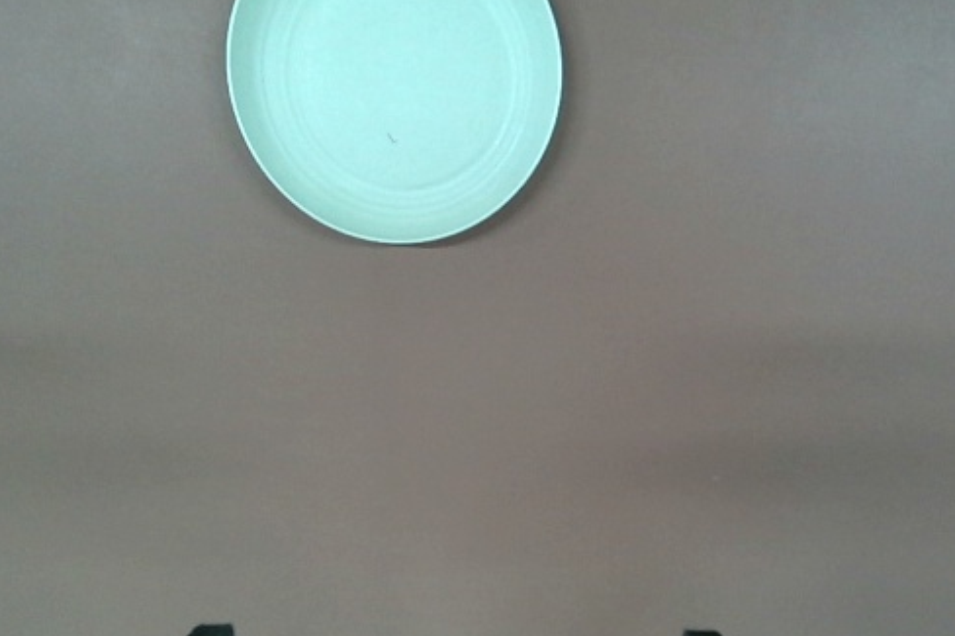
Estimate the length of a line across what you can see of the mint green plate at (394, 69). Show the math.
Real size ≈ 23.0 cm
Edge pixels: (226, 72), (562, 72)
Size in pixels = 562 - 226 = 336 px
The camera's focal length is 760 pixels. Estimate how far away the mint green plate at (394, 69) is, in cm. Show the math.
Distance = focal length · real size / size in pixels = 760 · 23.0 / 336 = 52.0 cm
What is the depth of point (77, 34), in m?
0.524
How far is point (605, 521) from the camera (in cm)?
62.5
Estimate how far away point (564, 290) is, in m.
0.573
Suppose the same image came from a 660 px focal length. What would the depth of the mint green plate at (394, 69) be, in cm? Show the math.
Distance = focal length · real size / size in pixels = 660 · 23.0 / 336 = 45.2 cm
